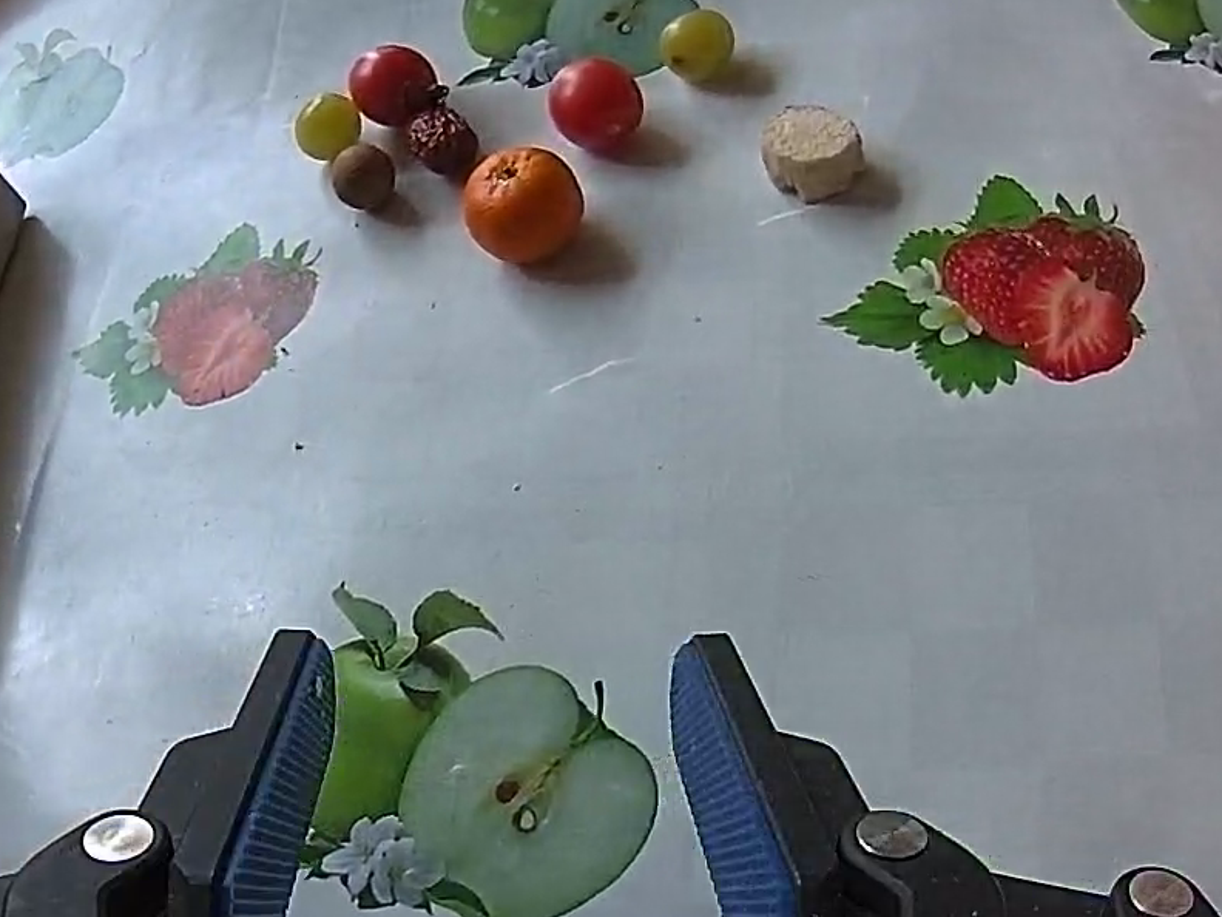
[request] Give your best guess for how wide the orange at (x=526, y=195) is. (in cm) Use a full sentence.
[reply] The orange at (x=526, y=195) is roughly 3.4 cm across.
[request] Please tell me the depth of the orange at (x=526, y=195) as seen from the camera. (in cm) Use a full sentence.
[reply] Along the camera's viewing axis, the orange at (x=526, y=195) is 26.5 cm out.
